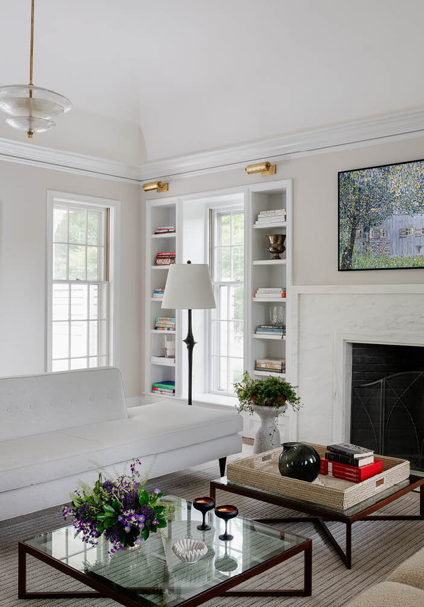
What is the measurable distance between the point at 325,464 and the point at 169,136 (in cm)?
387

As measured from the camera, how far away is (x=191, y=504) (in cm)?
275

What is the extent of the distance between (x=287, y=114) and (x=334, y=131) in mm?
476

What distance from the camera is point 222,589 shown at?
201cm

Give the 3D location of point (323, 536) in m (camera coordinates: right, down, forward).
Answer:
(0.61, 1.28, 3.17)

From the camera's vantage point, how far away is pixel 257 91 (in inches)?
197

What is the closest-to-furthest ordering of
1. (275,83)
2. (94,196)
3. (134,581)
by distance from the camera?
(134,581) → (275,83) → (94,196)

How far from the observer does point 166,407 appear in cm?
439

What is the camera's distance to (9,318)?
207 inches

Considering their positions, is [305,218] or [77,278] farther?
[77,278]

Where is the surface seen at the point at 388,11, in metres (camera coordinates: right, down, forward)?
(1.21, -2.01, 3.96)

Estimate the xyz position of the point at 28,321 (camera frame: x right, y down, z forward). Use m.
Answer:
(-1.72, 0.17, 5.40)

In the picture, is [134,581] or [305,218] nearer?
[134,581]

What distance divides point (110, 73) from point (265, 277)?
2.37 m

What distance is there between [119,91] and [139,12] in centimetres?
138

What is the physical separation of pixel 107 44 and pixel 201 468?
3.55 meters

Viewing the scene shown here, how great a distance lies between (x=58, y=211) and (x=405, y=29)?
3.55 m

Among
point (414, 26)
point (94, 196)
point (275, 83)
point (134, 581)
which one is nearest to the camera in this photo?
point (134, 581)

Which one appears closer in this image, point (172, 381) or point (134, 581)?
point (134, 581)

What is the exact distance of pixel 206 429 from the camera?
3.97 meters

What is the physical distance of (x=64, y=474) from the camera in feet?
10.2

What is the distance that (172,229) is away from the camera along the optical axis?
20.3 feet

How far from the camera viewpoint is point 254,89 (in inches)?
197
